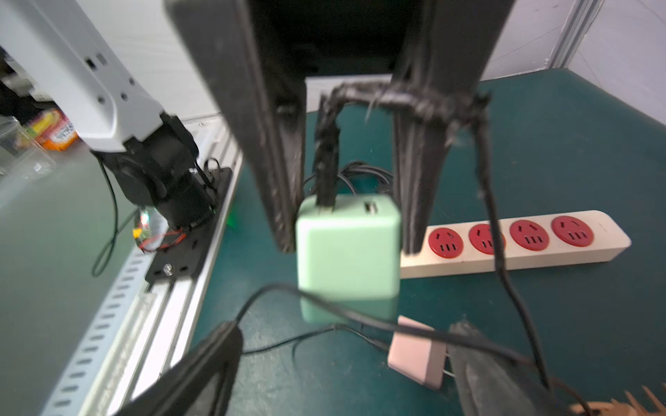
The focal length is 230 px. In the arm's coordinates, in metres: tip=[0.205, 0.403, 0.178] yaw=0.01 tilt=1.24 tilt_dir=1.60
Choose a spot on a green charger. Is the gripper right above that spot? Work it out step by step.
Green charger: pixel (348, 236)
Going straight down, the gripper lands at: (352, 397)
Gap right in the image ≈ 0.006 m
Gap up in the image ≈ 0.019 m
Image right, in the arm's axes = (cos(yaw), sin(yaw)) = (cos(0.01), sin(0.01)) = (1.000, 0.010)
Image up, in the arm's axes = (-sin(yaw), cos(yaw)) = (-0.010, 1.000)
Move = gap right × image right + gap up × image up = 0.006 × (1.000, 0.010) + 0.019 × (-0.010, 1.000) = (0.006, 0.019) m
New position = tip + move = (0.205, 0.403) + (0.006, 0.019) = (0.211, 0.422) m
Distance to move = √(0.006² + 0.019²) = 0.01992 m
Lined up (within 0.02 m)? 0.01992 < 0.02, so yes
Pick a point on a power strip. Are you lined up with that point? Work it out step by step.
Power strip: pixel (597, 239)
Going straight down, the gripper lands at: (352, 397)
Gap right in the image ≈ 0.272 m
Gap up in the image ≈ 0.123 m
Image right, in the arm's axes = (cos(yaw), sin(yaw)) = (cos(0.01), sin(0.01)) = (1.000, 0.010)
Image up, in the arm's axes = (-sin(yaw), cos(yaw)) = (-0.010, 1.000)
Move = gap right × image right + gap up × image up = 0.272 × (1.000, 0.010) + 0.123 × (-0.010, 1.000) = (0.271, 0.126) m
New position = tip + move = (0.205, 0.403) + (0.271, 0.126) = (0.476, 0.529) m
Distance to move = √(0.271² + 0.126²) = 0.299 m
Lined up (within 0.02 m)? 0.299 ≥ 0.02, so no
